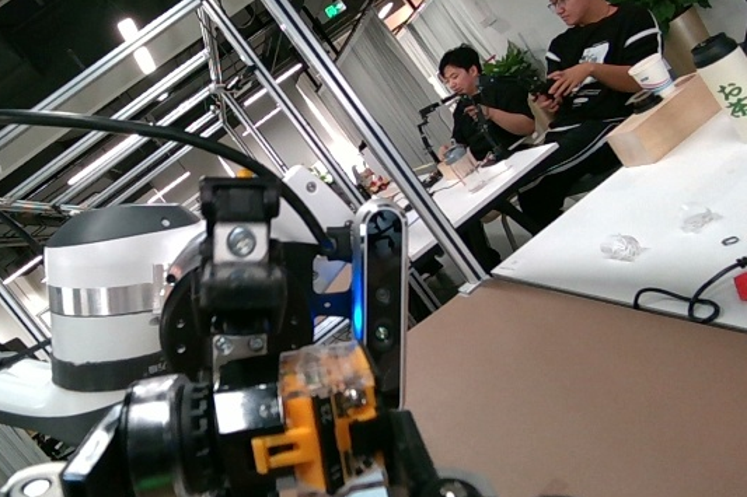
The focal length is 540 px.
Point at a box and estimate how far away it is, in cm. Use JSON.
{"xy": [652, 133], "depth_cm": 124.2}
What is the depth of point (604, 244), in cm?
103.8
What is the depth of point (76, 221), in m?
0.312
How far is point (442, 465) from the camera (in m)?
0.776
